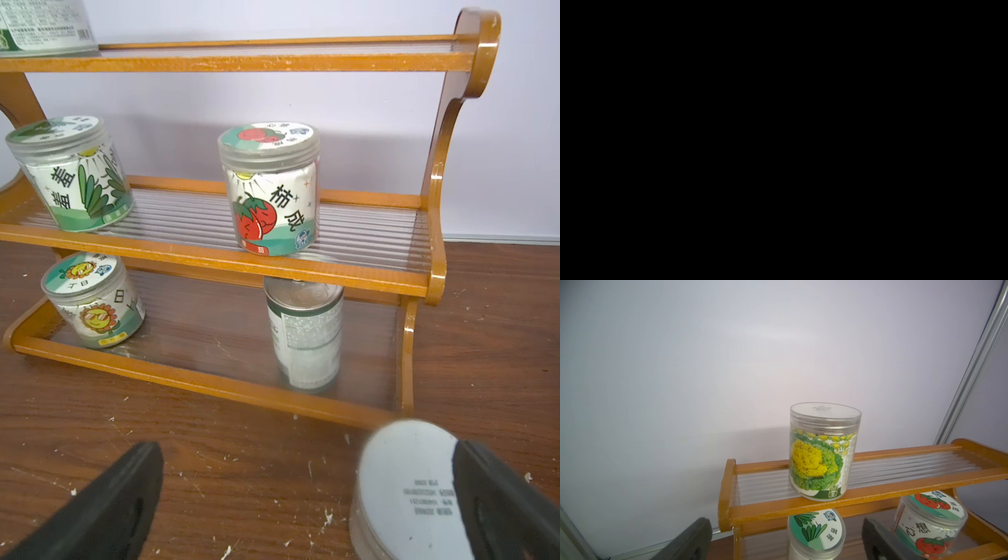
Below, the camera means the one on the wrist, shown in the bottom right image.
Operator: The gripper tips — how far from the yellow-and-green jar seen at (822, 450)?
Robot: 86 millimeters
